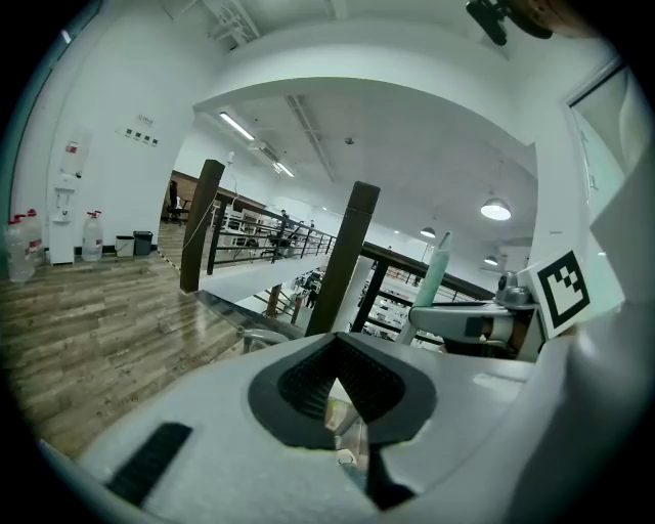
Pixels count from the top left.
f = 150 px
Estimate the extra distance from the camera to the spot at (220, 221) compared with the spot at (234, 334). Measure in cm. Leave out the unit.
40
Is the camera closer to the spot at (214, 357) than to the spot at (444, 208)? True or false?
True.
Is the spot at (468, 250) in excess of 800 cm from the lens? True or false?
False.
